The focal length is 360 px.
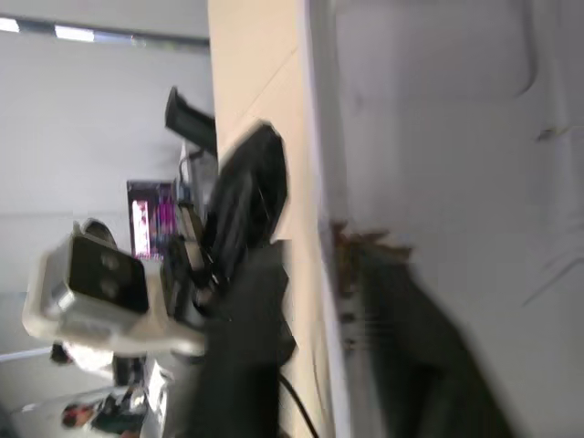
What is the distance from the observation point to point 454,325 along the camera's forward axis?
0.229 feet

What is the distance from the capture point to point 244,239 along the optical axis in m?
0.161

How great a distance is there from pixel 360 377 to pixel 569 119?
0.117m

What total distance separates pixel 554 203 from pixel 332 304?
0.091 m

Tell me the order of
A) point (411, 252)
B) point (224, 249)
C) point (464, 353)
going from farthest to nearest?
point (224, 249) → point (411, 252) → point (464, 353)

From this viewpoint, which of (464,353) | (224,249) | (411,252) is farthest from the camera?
(224,249)

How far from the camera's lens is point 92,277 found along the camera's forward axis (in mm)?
161

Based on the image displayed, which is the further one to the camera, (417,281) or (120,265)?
(120,265)

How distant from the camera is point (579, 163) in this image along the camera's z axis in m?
0.123

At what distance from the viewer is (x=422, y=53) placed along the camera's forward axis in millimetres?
122

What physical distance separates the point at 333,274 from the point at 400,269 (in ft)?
0.056

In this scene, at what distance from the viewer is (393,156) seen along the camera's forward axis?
0.117 m

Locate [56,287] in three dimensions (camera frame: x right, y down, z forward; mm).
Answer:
(-96, 29, 149)

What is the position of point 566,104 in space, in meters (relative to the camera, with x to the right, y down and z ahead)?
(0.099, -0.040, 0.126)

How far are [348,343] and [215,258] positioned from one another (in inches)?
3.78

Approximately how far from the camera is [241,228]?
15.9 cm

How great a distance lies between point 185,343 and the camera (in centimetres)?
19.0

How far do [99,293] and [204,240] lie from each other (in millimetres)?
51

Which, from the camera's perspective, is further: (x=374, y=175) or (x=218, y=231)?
(x=218, y=231)

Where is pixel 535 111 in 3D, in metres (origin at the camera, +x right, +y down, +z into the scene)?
(0.089, -0.038, 0.128)

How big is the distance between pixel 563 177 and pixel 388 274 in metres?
0.093

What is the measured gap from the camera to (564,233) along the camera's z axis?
0.121 meters

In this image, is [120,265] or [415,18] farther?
[120,265]
